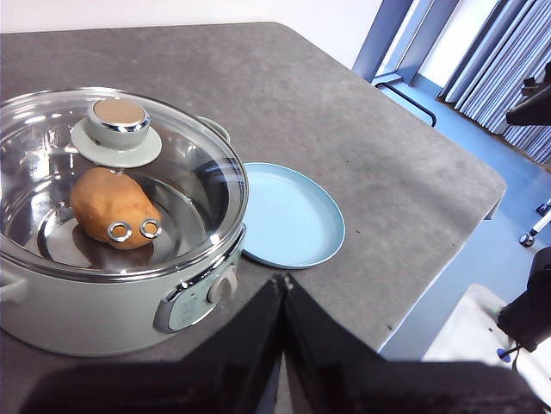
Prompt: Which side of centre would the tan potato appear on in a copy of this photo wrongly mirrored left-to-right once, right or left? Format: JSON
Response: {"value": "right"}

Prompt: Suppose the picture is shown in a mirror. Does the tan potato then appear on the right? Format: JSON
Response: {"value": "yes"}

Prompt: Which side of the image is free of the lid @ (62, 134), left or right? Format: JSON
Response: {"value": "right"}

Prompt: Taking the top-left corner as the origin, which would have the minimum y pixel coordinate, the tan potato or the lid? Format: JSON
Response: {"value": "the lid"}

